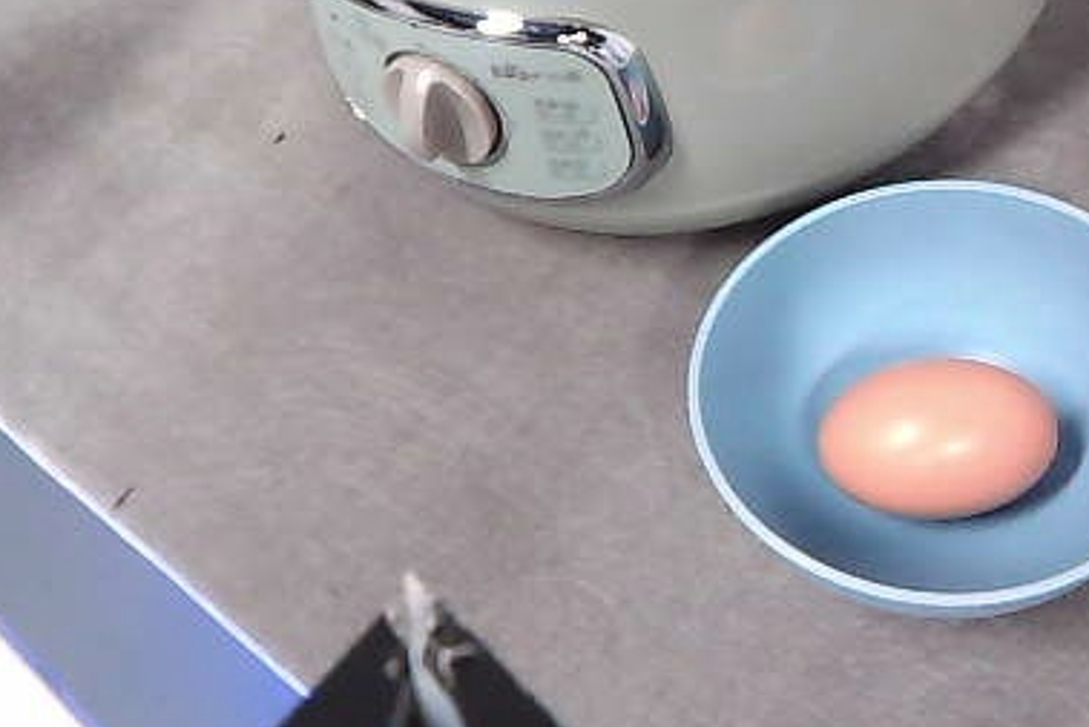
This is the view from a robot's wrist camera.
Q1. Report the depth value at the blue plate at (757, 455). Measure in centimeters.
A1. 36 cm

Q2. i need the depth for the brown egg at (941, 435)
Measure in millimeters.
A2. 338 mm

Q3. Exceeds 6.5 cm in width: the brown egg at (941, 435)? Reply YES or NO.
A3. NO

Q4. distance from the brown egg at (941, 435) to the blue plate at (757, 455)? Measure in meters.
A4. 0.05 m

